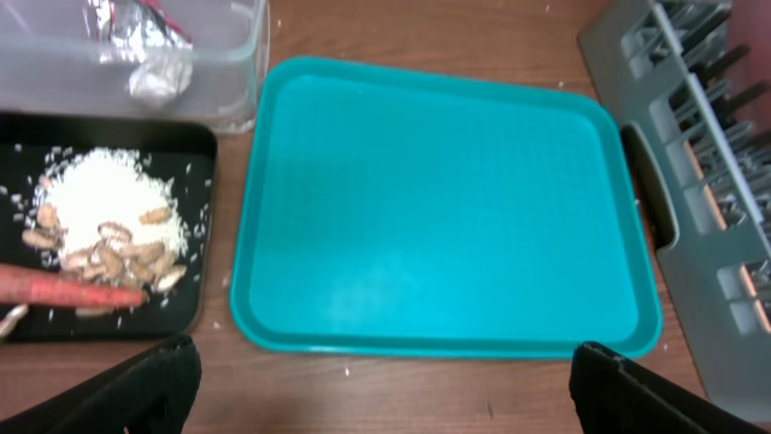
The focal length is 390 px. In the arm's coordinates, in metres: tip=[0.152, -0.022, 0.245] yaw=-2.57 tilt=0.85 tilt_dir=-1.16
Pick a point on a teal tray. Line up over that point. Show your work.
Teal tray: at (442, 242)
Spot straight below the gripper: (327, 367)
Error right in the picture ~ 0.105 m
Error up in the picture ~ 0.115 m
Picture right, in the arm's axes = (cos(yaw), sin(yaw)) = (cos(-2.57), sin(-2.57)) = (-0.841, -0.541)
Picture up, in the arm's axes = (-sin(yaw), cos(yaw)) = (0.541, -0.841)
Move = error right * picture right + error up * picture up = 0.105 * (-0.841, -0.541) + 0.115 * (0.541, -0.841) = (-0.026, -0.154) m
Target = tip + move = (0.152, -0.022) + (-0.026, -0.154) = (0.126, -0.176) m
Length of the move = sqrt((-0.026)**2 + (-0.154)**2) = 0.156 m
Already lined up (within 0.02 m)? 0.156 >= 0.02, so no
